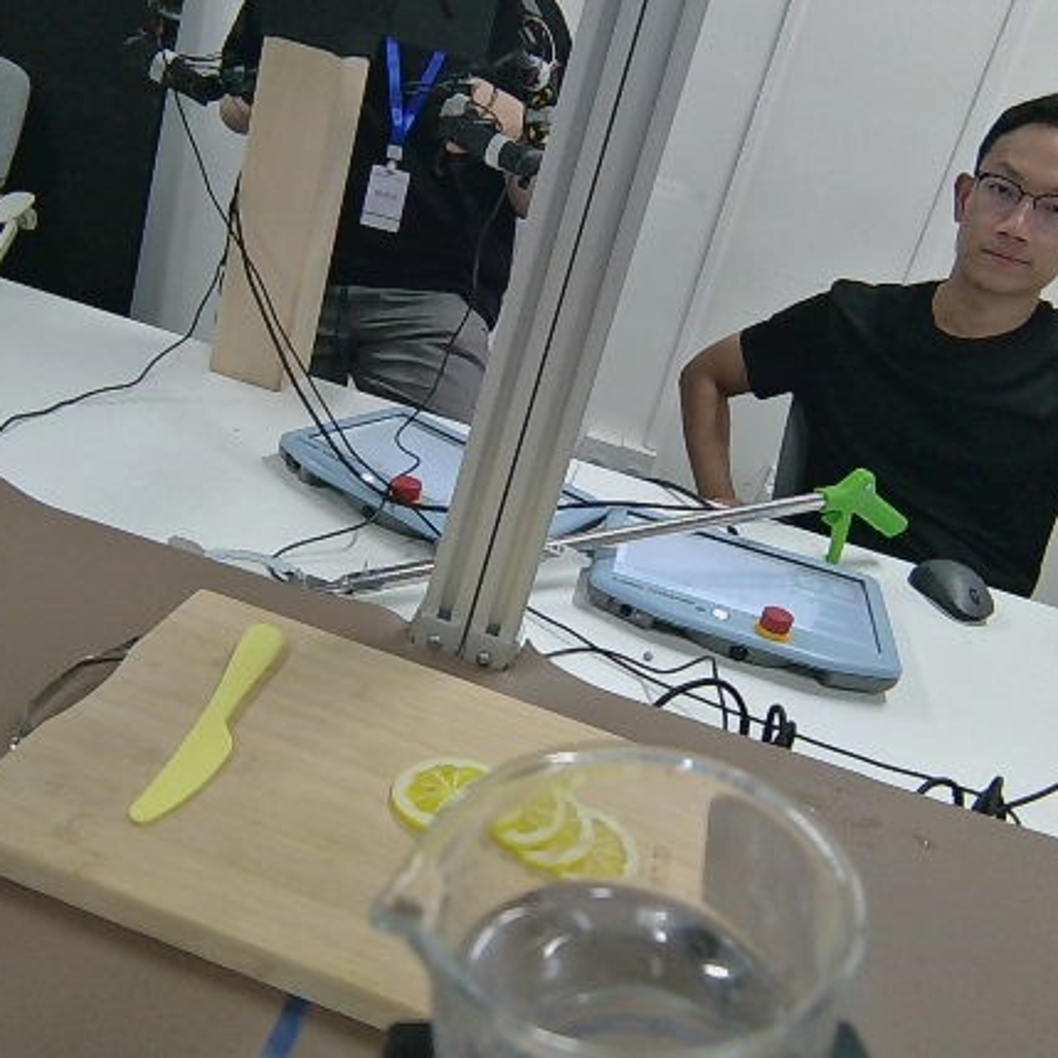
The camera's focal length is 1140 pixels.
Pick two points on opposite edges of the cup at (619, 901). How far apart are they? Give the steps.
Real size ~ 6.7 cm
Edges: (378, 901), (864, 901)
Size in the image = 864 - 378 = 486 px
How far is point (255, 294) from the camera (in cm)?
129.4
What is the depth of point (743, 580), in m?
1.138
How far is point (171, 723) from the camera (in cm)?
56.7
